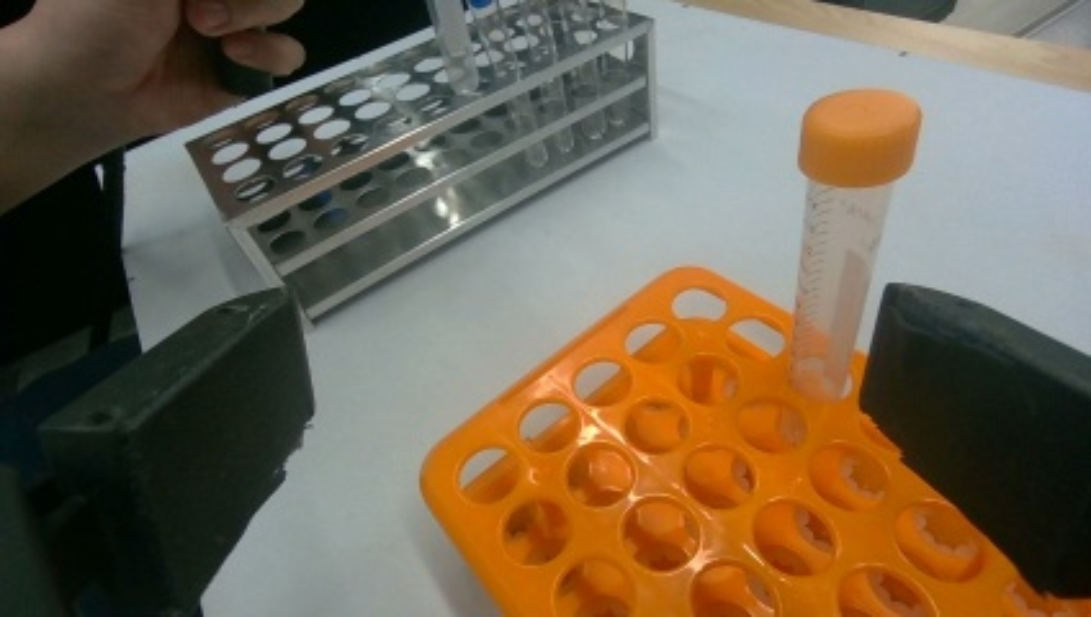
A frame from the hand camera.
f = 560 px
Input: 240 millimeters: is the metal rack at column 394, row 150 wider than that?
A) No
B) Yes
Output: A)
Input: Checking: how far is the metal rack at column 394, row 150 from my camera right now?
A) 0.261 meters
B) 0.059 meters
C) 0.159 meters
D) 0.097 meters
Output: A)
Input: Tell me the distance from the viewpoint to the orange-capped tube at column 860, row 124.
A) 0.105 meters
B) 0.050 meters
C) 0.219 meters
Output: A)
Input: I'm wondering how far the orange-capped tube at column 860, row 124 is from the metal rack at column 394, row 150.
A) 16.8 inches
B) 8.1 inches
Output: B)
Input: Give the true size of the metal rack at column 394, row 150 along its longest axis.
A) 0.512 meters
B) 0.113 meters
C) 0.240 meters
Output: C)
